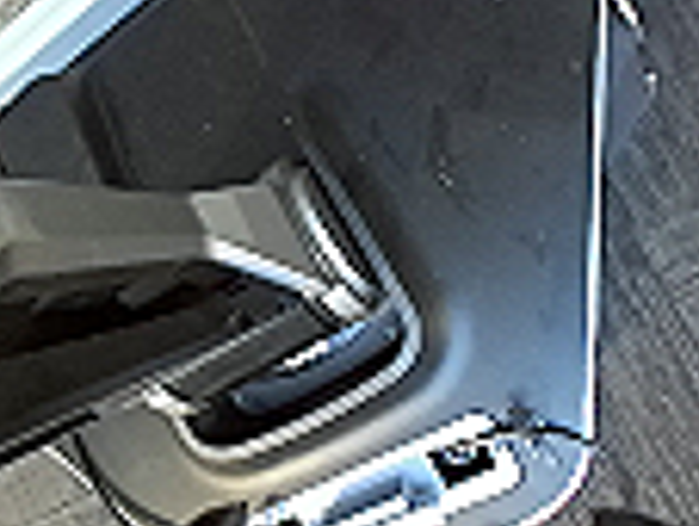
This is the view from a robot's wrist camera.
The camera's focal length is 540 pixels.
Which lies at a shorter distance from the camera: the surface at (528, 516) or the surface at (139, 145)?
the surface at (528, 516)
Is the surface at (368, 213) in front of the surface at (664, 485), as seen from the camera? Answer yes or no.
yes
From the surface at (528, 516), how far is the surface at (368, 213)?
0.255 m
how far away is the surface at (219, 473) from the camera in this shot
0.449 m
Which lies at the greater depth: the surface at (71, 145) or the surface at (566, 368)?
the surface at (71, 145)
dist the surface at (71, 145) to the surface at (219, 473)?
0.340 m
